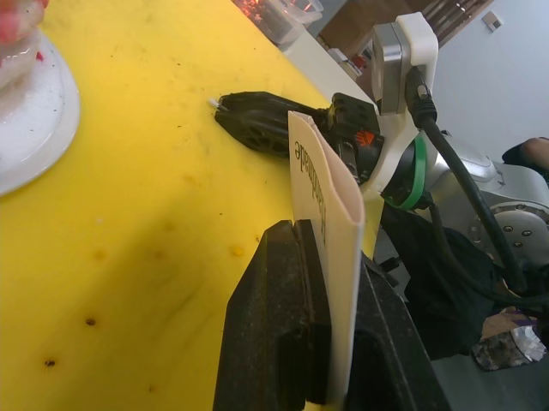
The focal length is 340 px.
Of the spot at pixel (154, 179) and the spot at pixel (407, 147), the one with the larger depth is the spot at pixel (407, 147).
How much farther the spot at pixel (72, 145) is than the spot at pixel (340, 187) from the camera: 0.071 meters.
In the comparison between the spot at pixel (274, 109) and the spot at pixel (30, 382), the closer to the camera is the spot at pixel (30, 382).
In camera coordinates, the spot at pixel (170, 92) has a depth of 0.196 meters.
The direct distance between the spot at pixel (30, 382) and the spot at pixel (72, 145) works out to 0.087 meters.
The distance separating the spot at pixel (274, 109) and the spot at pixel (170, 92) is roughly 0.064 meters.
